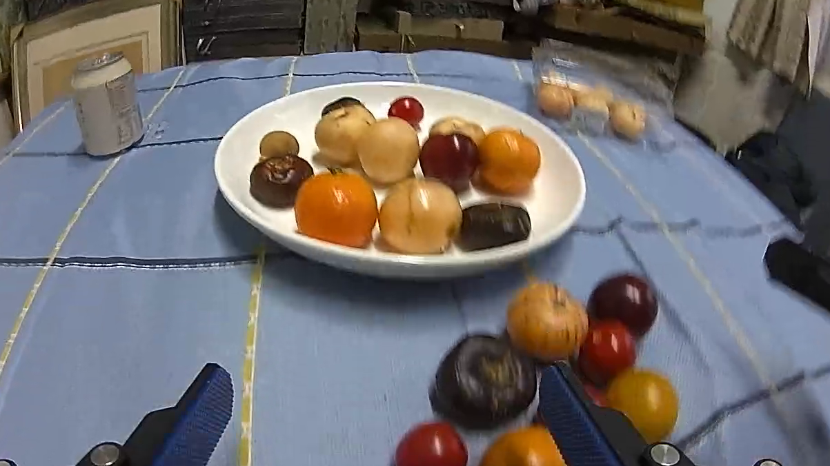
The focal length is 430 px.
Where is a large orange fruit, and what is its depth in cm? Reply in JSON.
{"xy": [337, 207], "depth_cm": 21.9}
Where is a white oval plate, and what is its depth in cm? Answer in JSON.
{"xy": [555, 200], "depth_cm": 27.5}
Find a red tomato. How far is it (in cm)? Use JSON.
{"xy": [432, 456], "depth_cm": 14.0}
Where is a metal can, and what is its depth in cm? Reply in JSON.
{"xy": [103, 82], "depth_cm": 29.0}
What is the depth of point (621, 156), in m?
0.394
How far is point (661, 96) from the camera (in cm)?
38.8
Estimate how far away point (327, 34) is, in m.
1.217
